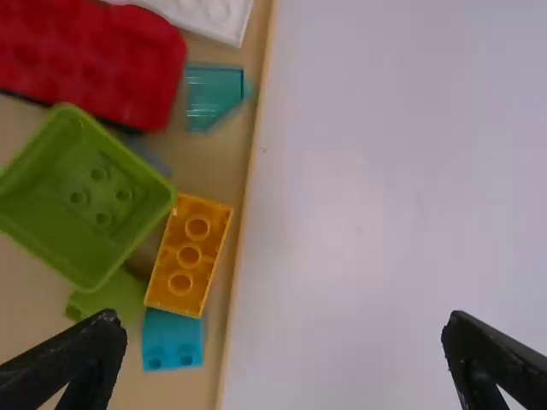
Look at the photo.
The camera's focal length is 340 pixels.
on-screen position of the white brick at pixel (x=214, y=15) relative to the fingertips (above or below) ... above
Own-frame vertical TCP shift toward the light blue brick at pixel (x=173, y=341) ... down
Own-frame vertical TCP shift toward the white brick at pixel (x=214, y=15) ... up
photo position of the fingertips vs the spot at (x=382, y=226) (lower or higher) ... lower
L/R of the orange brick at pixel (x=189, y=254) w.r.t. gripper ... left
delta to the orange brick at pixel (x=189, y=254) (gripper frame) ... left 5.1 cm, down 3.1 cm and forward 8.3 cm
